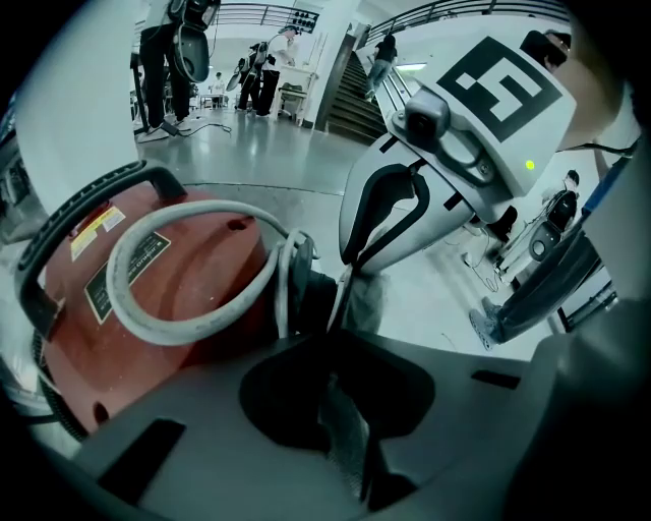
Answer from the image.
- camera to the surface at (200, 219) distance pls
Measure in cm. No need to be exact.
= 8
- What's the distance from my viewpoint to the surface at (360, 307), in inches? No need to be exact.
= 5
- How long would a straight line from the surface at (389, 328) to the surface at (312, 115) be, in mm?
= 2240
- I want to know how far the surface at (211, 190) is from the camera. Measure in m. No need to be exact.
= 0.35
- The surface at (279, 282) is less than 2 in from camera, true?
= No.
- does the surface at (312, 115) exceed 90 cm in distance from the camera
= Yes.
